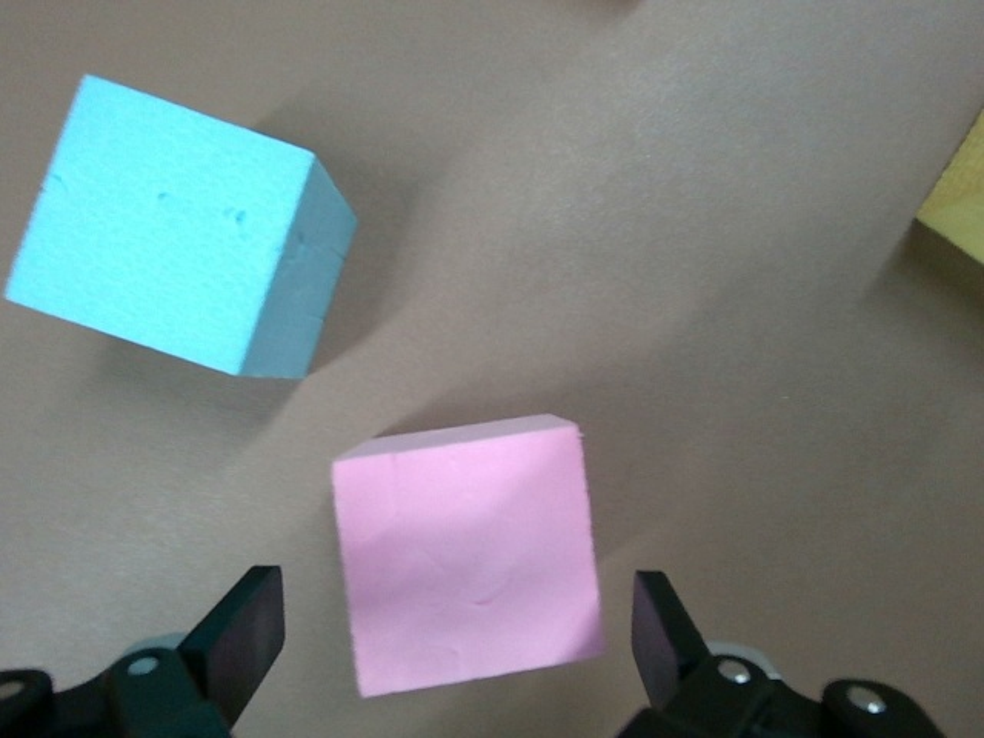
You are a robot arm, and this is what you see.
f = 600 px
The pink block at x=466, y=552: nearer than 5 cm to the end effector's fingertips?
Yes.

